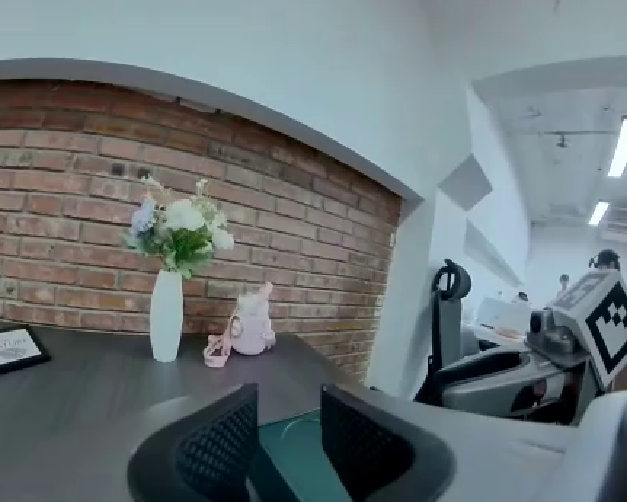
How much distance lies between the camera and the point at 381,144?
0.79 meters

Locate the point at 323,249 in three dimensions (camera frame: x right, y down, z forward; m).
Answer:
(0.039, -0.006, 0.830)

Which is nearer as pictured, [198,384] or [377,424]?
[377,424]

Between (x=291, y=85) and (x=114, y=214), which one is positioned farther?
(x=291, y=85)

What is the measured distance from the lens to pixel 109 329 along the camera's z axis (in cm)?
42.3

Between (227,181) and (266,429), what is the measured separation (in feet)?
2.03

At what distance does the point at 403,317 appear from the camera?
0.97 m

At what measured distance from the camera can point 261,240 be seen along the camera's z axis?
26.89 inches

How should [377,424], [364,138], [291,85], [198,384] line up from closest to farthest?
[377,424]
[198,384]
[291,85]
[364,138]

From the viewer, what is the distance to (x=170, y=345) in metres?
0.40

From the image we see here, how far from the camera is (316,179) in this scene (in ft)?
2.60

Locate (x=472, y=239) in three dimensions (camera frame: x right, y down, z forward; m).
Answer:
(1.287, -0.125, 1.615)

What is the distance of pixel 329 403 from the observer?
83 millimetres

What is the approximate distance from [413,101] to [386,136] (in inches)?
13.64

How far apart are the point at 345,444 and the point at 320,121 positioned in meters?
0.72

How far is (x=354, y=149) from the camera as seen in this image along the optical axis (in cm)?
70.6

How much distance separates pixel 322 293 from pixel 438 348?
488 millimetres

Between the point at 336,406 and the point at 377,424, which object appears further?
the point at 336,406

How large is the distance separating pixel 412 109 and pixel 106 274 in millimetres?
1297

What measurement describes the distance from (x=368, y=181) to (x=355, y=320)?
627mm

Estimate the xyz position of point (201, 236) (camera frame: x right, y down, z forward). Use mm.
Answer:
(-208, -32, 381)

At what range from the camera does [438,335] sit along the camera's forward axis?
0.71 metres

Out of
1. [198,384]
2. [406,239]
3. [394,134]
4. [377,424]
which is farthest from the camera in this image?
[406,239]
